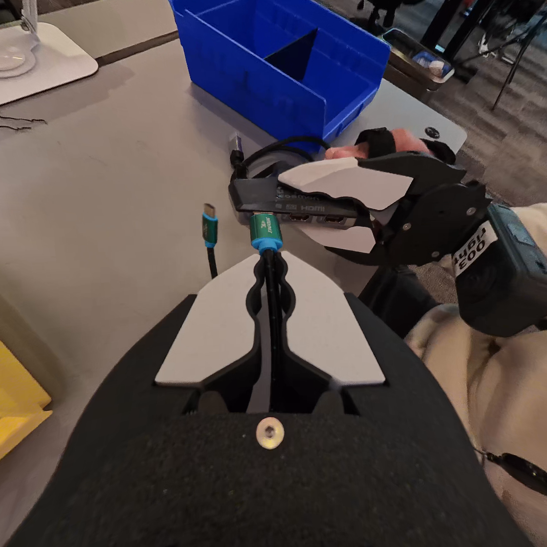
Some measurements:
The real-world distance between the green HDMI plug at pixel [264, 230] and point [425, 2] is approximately 156.0 in.
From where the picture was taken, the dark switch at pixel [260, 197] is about 6.3 in away.
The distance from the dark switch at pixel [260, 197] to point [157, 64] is 18.7 in.
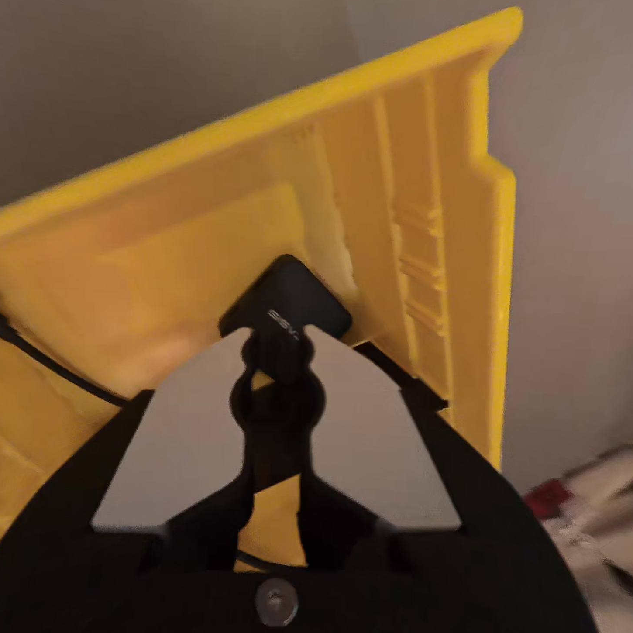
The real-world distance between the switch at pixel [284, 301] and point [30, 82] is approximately 5.4 in.
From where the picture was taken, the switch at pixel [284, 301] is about 7.6 in away.
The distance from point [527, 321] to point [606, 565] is 16.7 in.
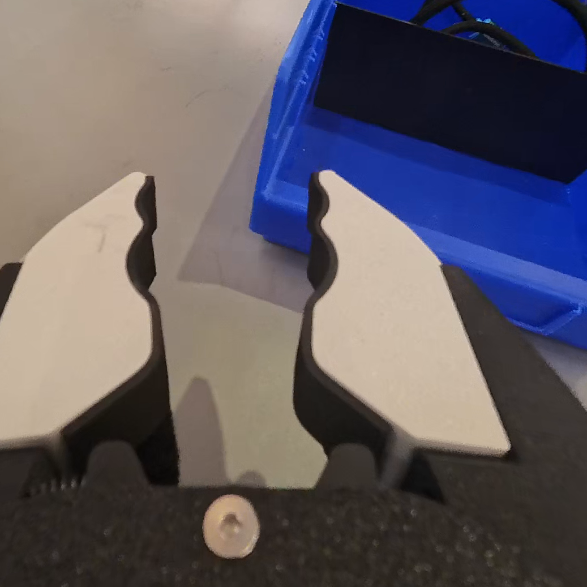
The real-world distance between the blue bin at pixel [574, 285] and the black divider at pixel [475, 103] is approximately 5.6 in.
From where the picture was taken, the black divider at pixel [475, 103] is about 11.4 in away.
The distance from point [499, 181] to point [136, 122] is 9.6 in.
